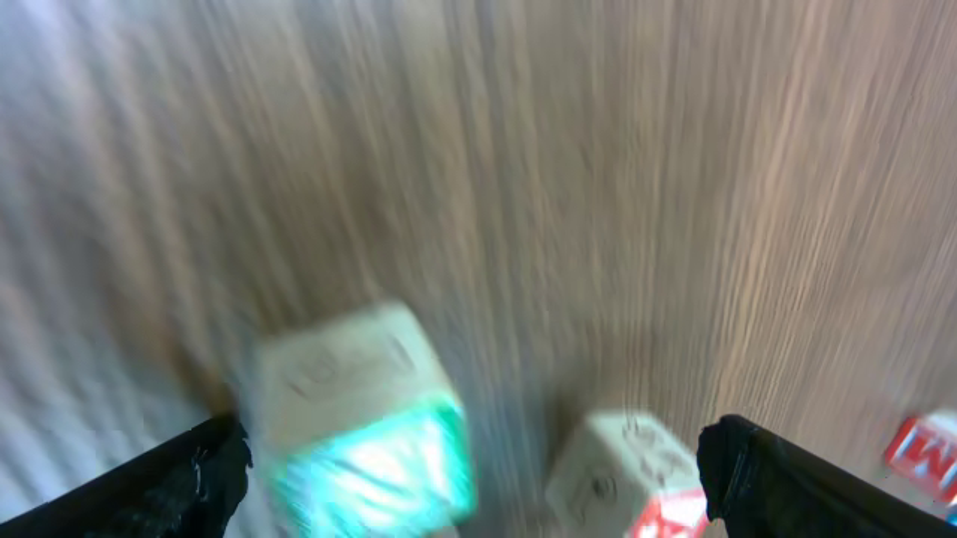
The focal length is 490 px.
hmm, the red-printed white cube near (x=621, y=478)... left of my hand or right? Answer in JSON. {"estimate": "right"}
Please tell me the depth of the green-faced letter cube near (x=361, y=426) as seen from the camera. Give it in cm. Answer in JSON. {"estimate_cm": 7.3}
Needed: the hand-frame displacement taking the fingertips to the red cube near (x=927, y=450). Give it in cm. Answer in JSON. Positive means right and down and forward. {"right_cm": 22.2, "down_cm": 11.2, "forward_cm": 10.4}
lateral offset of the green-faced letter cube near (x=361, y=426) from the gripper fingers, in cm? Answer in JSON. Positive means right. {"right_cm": -1.7}
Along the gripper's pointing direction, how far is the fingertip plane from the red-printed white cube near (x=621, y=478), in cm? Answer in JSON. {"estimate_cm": 1.4}
